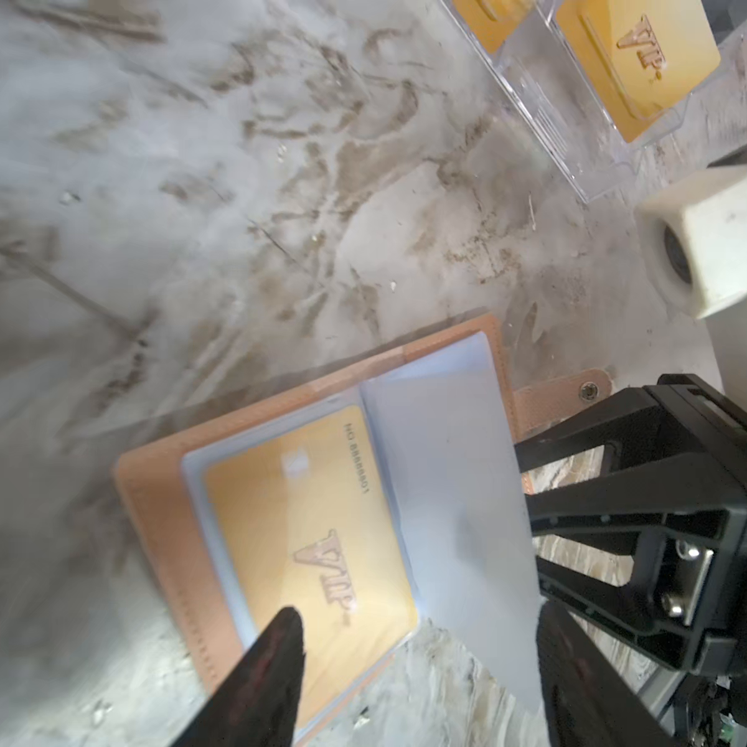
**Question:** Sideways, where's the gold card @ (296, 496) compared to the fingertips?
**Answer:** 4 cm left

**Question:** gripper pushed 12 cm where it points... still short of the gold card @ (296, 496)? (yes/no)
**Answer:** no

